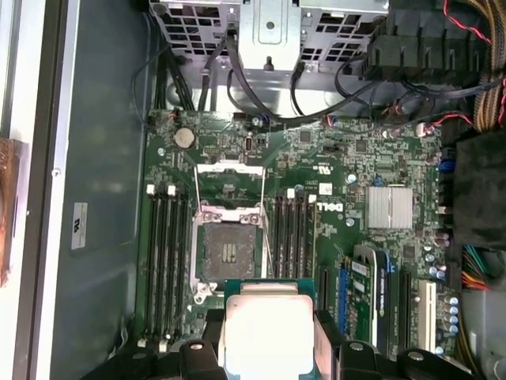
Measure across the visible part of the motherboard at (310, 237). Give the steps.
True size ≈ 30.7 cm
Opposite edges: (140, 230), (448, 243)
Size in the image = sqrt((448 - 140)^2 + (243 - 230)^2) = 308 px
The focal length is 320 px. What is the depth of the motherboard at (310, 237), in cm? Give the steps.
Depth = focal length * true size / size in the image = 320 * 30.7 / 308 = 31.9 cm
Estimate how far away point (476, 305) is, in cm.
29.9
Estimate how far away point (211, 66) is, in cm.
33.9
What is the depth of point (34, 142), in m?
0.17
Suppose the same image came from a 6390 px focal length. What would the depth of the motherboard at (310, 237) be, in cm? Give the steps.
Depth = focal length * true size / size in the image = 6390 * 30.7 / 308 = 636.9 cm
